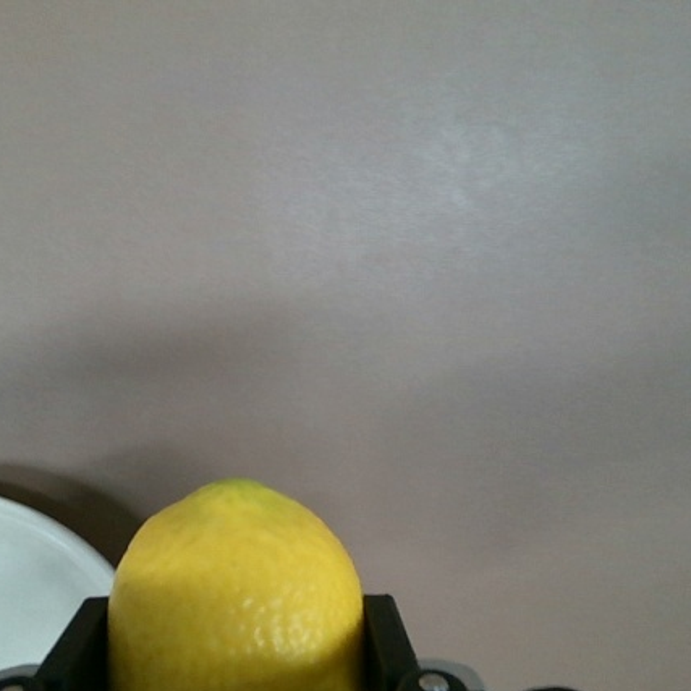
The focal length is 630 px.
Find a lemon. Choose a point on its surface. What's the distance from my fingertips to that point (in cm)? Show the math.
Where the fingertips would meet: pixel (239, 619), depth ≈ 16.4 cm
Lemon: pixel (235, 607), depth ≈ 12.2 cm
Forward = object depth - fingertip depth = 12.2 - 16.4 = -4.2 cm
Right of the fingertips ≈ 0.2 cm
Down from the fingertips ≈ -1.7 cm
Distance = √(forward² + right² + down²) = √((-4.2)² + 0.2² + (-1.7)²) = 4.5 cm
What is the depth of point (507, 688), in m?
0.300
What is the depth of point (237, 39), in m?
0.253
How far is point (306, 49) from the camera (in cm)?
25.4
